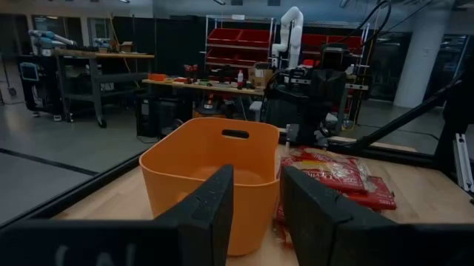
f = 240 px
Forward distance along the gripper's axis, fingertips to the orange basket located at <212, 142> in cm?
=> 39.2 cm
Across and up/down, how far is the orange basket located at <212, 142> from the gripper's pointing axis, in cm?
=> Left: 6.9 cm / down: 13.9 cm
